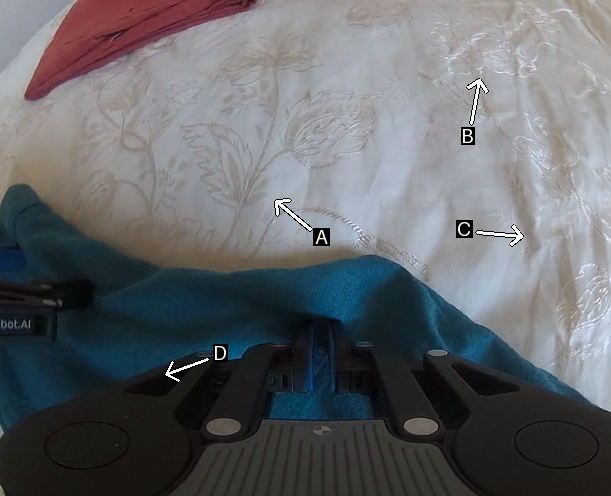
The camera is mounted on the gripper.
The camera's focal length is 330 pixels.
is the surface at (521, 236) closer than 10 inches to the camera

yep

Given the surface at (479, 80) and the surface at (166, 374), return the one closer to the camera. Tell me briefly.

the surface at (166, 374)

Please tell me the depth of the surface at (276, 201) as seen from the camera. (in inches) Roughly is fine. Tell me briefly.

Roughly 8 inches.

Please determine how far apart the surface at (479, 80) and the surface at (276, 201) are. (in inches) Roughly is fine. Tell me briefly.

My estimate is 7 inches.

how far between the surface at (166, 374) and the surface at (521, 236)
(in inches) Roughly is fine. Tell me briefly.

Roughly 8 inches.

